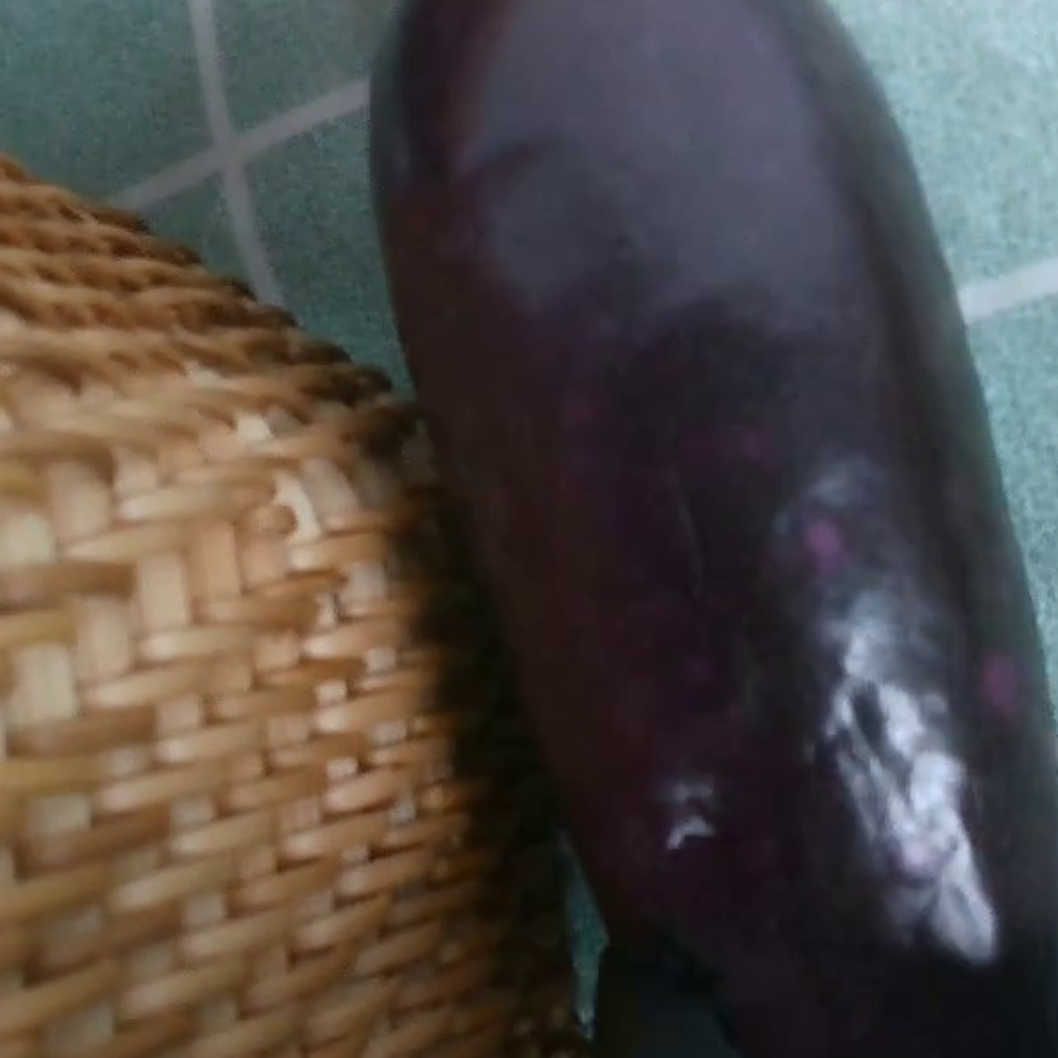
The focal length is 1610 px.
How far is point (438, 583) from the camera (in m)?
0.134
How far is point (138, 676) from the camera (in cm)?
10.2
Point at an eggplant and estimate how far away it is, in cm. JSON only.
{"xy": [740, 619], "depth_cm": 10.5}
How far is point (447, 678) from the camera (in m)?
0.133
